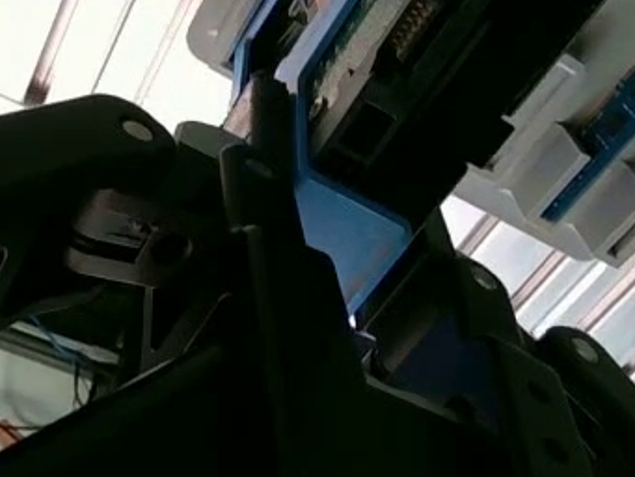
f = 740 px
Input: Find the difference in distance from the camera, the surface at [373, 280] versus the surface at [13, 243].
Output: 1.7 in
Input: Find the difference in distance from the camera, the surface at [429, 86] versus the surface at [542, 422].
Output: 1.1 in
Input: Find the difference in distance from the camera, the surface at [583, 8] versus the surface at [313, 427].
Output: 1.5 in
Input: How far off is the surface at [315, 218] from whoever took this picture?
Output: 5.1 in
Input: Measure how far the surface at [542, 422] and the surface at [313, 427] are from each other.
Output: 1.3 in
